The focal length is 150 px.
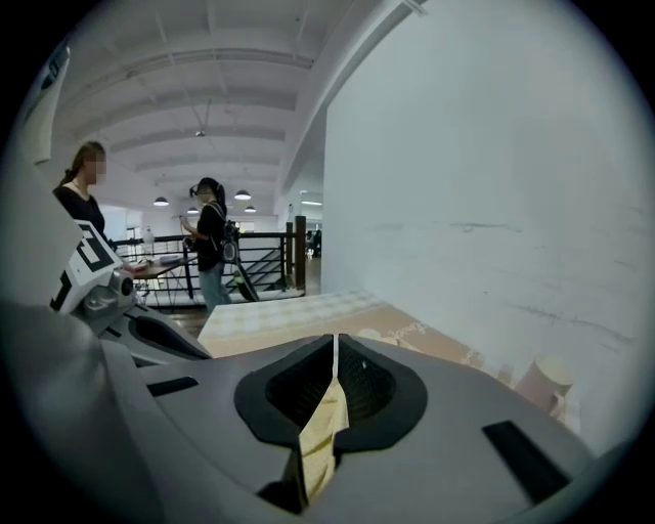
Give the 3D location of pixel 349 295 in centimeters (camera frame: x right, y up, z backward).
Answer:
(6.2, -14.4, -62.2)

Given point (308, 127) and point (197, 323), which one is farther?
point (197, 323)

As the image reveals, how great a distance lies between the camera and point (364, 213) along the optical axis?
2.185 ft

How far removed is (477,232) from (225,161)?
19.751 ft

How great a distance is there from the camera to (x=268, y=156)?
13.510ft

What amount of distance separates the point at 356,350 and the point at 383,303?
50.1 cm

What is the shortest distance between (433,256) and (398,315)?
21.2 cm

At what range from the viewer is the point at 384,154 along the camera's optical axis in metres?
0.519

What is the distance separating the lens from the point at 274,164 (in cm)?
462.8

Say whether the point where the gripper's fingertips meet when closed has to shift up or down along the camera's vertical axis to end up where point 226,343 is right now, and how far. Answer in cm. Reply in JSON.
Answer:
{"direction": "down", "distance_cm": 14.1}

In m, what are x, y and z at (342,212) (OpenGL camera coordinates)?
(0.045, 0.273, -0.857)

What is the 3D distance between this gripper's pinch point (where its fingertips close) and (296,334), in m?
0.302

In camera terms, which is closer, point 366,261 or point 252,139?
point 366,261

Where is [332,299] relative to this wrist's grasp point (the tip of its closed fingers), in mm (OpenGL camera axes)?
(-2, -97, -476)

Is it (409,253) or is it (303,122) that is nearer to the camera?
(409,253)

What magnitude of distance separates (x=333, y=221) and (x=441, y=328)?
81.5cm

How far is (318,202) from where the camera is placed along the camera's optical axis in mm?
4744

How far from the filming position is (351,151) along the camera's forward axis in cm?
73.0

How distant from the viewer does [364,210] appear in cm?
66.1

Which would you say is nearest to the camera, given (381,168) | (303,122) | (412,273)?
(412,273)

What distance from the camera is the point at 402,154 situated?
440 millimetres

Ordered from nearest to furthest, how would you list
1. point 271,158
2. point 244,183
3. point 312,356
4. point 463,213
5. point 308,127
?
1. point 312,356
2. point 463,213
3. point 308,127
4. point 271,158
5. point 244,183

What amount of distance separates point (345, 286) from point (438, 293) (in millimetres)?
538

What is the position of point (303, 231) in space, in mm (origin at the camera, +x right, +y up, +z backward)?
(-463, 427, -2270)

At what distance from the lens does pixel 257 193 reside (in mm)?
5055

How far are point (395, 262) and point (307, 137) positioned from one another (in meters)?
1.818

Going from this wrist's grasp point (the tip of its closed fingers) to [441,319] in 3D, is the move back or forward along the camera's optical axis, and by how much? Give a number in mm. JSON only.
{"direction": "forward", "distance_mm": 245}
